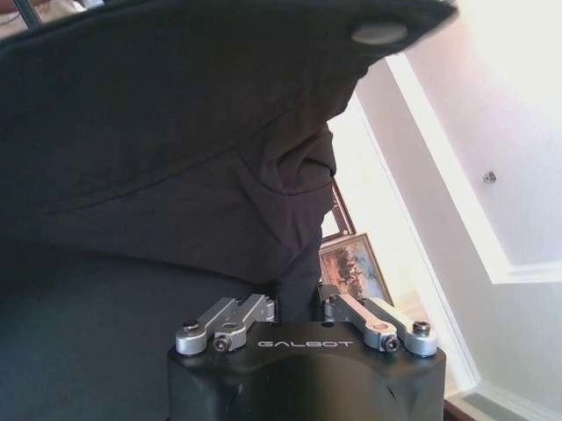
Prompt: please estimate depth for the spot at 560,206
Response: About 1.93 meters

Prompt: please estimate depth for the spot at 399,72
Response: About 2.91 meters

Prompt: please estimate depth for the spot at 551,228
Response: About 2.04 meters

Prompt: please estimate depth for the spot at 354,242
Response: About 3.64 meters

